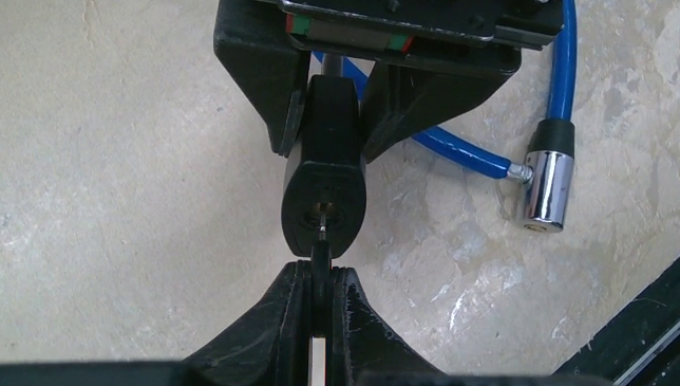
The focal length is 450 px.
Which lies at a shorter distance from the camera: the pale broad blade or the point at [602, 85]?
no pale broad blade in view
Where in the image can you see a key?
[320, 260]
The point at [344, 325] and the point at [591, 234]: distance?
0.222 m
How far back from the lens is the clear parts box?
not visible
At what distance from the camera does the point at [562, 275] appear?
0.254 m
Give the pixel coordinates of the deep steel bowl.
no deep steel bowl in view
